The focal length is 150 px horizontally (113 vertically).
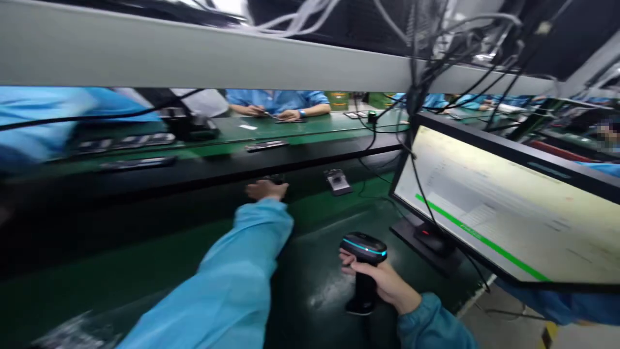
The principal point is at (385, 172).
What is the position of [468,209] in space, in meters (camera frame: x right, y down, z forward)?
(0.148, 0.089, 0.273)

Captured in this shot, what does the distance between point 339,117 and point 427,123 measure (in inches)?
44.48

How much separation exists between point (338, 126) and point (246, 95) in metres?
0.57

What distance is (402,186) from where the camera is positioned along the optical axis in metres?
0.39

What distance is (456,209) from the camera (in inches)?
11.64

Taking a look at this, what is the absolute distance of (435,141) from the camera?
0.24 meters

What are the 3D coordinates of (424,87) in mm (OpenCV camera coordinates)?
(54, -161, 218)

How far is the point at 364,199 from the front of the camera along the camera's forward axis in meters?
0.51

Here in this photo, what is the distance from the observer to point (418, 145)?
267mm

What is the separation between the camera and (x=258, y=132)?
0.79 metres

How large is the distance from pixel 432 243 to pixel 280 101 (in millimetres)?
1319

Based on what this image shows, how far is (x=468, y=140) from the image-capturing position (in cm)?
20.1

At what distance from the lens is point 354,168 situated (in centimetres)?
62.3

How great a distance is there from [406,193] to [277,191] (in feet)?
1.22

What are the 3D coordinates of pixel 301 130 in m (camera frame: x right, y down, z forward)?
(-0.471, -0.304, 0.844)

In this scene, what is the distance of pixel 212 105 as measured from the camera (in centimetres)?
106.3
